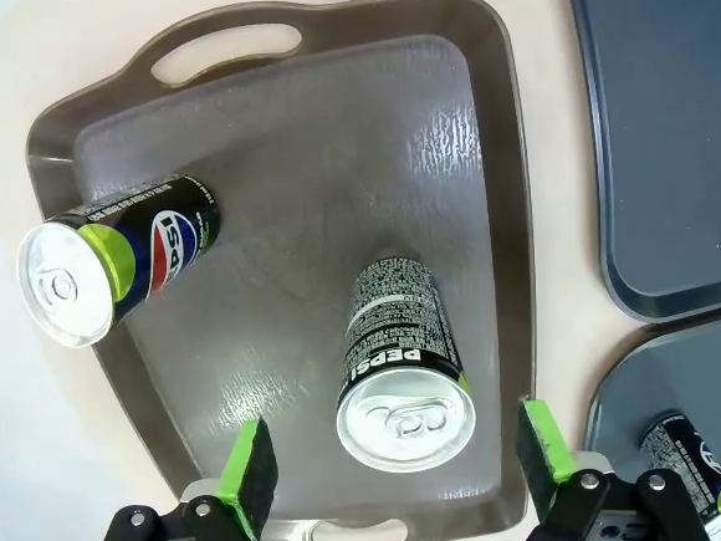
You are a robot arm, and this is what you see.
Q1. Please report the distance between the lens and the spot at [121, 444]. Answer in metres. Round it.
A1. 0.34 m

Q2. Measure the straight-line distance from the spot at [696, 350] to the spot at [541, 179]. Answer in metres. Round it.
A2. 0.20 m

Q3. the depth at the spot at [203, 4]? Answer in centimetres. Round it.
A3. 21 cm

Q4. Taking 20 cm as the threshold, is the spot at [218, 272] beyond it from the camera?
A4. yes

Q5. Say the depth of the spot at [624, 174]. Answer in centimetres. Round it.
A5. 23 cm

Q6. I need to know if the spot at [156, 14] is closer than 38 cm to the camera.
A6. yes

